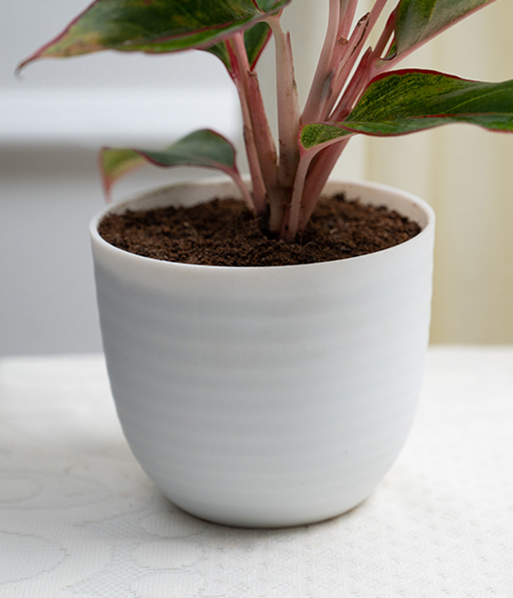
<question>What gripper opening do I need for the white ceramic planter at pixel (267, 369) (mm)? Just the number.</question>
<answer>117</answer>
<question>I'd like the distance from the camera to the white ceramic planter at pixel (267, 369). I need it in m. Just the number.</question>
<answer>0.375</answer>
